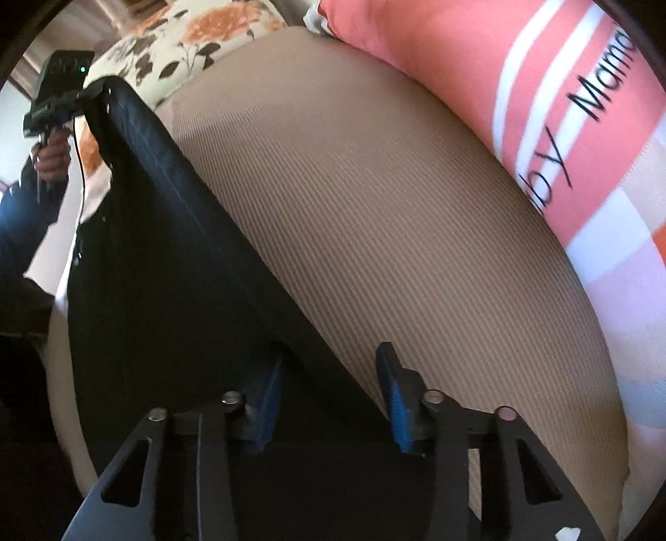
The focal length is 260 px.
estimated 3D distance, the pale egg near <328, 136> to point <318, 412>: pale egg not visible
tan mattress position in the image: <396, 217>
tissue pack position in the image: not in view
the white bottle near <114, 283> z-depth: not in this picture
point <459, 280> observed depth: 0.134 metres
